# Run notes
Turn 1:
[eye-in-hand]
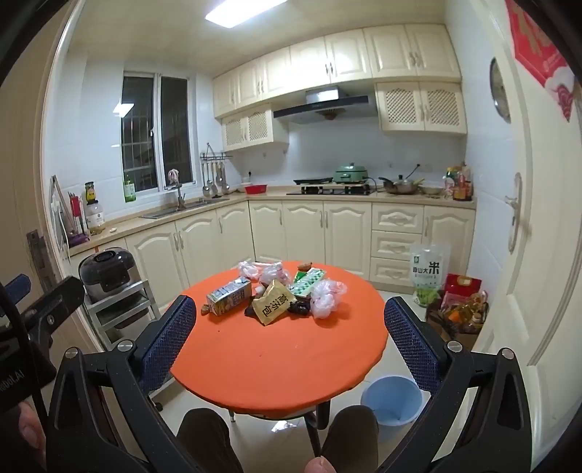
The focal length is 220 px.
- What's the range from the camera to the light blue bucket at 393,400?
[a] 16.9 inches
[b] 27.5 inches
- [b] 27.5 inches
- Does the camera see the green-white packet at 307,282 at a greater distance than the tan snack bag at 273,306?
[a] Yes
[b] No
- [a] Yes
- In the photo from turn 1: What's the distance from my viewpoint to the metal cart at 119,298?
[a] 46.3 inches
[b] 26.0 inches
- [b] 26.0 inches
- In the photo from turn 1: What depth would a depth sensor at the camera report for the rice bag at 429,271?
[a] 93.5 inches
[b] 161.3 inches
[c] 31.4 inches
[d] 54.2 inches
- [d] 54.2 inches
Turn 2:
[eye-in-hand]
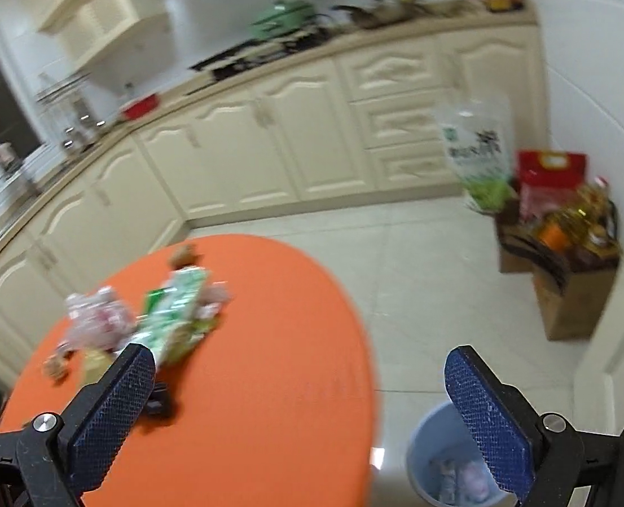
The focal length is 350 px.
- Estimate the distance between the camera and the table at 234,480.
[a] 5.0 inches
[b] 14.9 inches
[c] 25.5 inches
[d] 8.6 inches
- [d] 8.6 inches
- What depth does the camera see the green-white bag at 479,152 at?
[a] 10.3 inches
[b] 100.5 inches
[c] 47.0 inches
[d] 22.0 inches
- [c] 47.0 inches
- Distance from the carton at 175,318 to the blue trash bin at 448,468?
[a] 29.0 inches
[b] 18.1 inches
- [a] 29.0 inches
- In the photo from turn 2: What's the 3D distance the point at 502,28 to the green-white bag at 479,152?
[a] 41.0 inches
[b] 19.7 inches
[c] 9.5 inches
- [b] 19.7 inches
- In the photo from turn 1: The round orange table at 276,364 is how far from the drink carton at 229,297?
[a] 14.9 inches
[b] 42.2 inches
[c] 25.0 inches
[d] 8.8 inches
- [d] 8.8 inches
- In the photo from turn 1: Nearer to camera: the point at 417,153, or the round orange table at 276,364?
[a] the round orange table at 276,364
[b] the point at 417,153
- [a] the round orange table at 276,364
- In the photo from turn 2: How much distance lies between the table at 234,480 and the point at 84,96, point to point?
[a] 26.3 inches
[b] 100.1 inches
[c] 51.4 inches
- [b] 100.1 inches
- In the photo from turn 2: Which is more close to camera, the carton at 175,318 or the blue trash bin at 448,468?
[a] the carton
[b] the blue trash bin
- [a] the carton
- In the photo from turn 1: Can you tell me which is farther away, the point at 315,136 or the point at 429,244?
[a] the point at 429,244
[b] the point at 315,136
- [b] the point at 315,136
